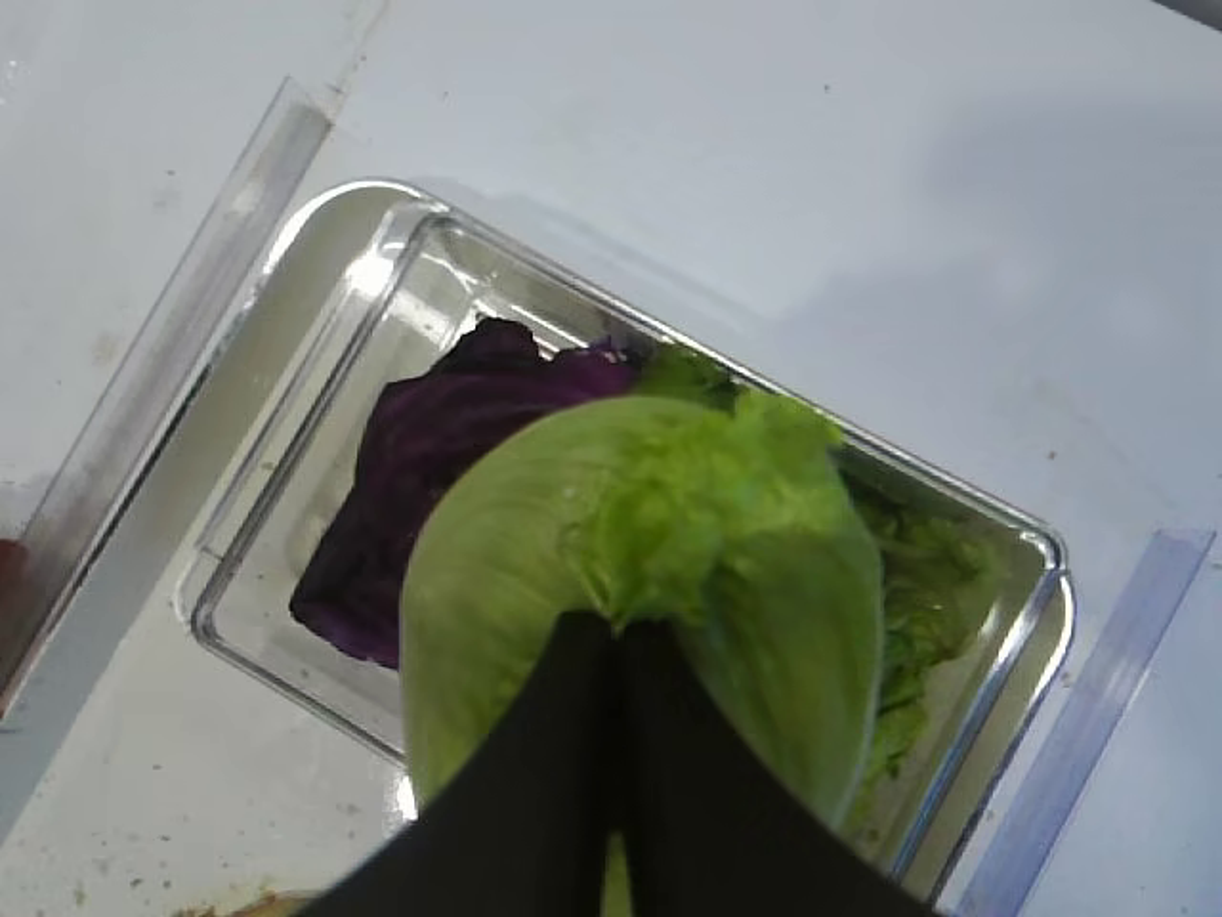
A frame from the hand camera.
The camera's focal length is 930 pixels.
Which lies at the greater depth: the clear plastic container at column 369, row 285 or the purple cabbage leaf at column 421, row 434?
The clear plastic container.

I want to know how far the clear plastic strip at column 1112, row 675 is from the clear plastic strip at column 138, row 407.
31.7 cm.

